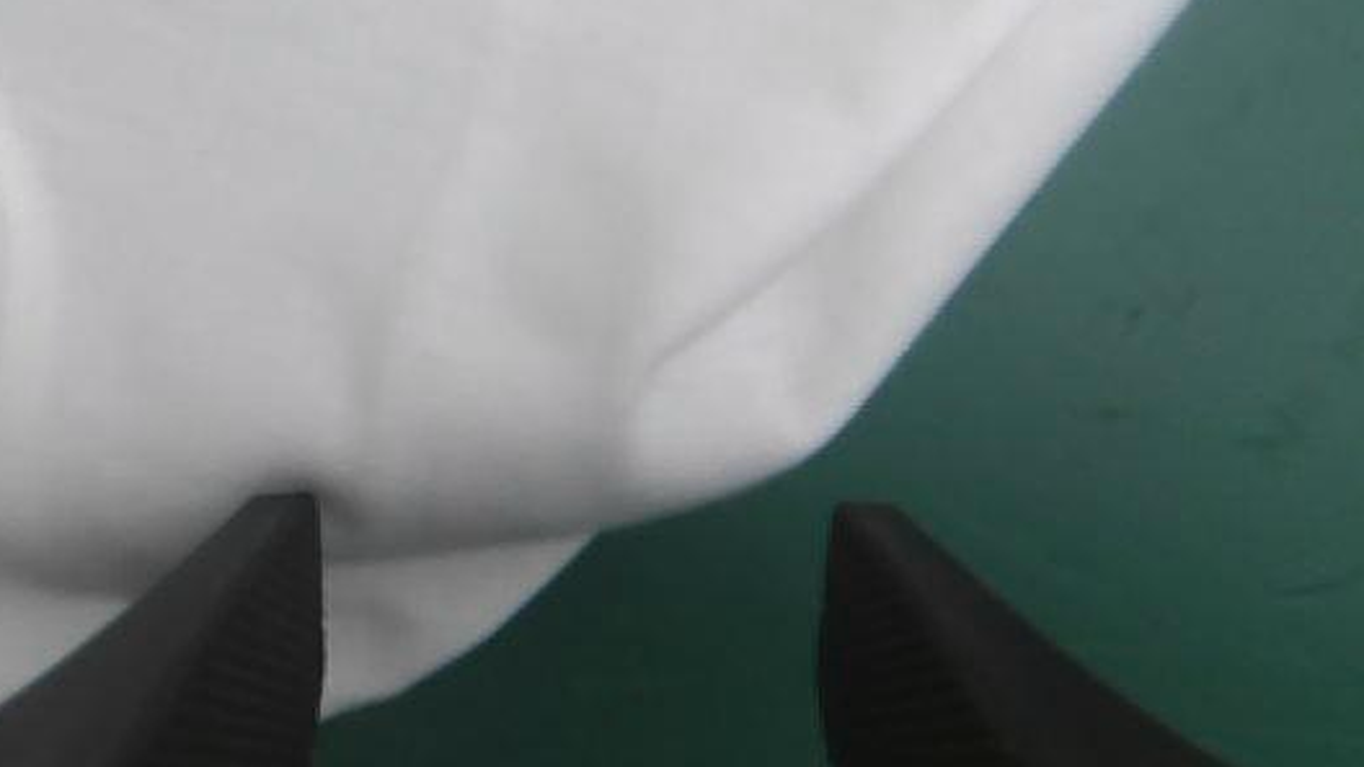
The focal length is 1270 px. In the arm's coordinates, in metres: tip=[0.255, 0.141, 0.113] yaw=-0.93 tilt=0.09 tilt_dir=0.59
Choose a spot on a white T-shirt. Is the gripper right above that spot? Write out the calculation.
White T-shirt: pixel (461, 114)
Where the gripper would land: (569, 486)
Error right in the image ≈ -0.013 m
Error up in the image ≈ 0.041 m
Image right, in the arm's axes = (cos(yaw), sin(yaw)) = (cos(-0.93), sin(-0.93)) = (0.598, -0.802)
Image up, in the arm's axes = (-sin(yaw), cos(yaw)) = (0.802, 0.598)
Move = error right · image right + error up · image up = -0.013 · (0.598, -0.802) + 0.041 · (0.802, 0.598) = (0.025, 0.035) m
Target = tip + move = (0.255, 0.141) + (0.025, 0.035) = (0.280, 0.176) m
Length of the move = √(0.025² + 0.035²) = 0.043 m
Lined up (within 0.02 m)? 0.043 ≥ 0.02, so no
